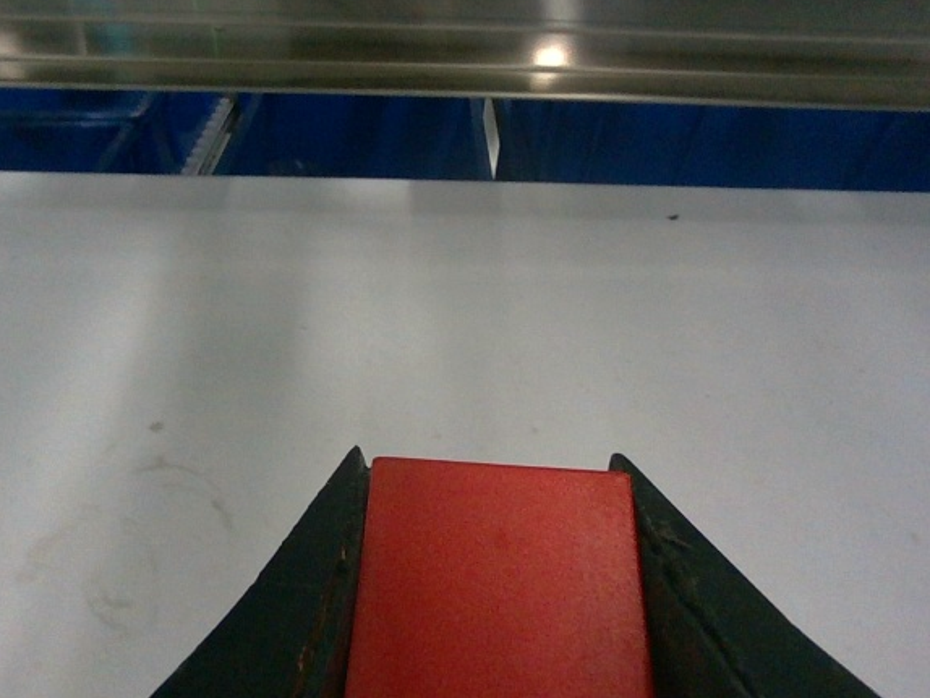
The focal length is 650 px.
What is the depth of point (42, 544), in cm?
25.6
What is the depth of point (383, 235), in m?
0.373
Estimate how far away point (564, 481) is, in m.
0.084
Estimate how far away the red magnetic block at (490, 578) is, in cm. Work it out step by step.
Real size ≈ 3.4 cm
Edges: (360, 578), (639, 578)
Apparent size = 639 − 360 = 279 px
Distance from the camera = focal length × real size / apparent size = 650 × 3.4 / 279 = 7.9 cm
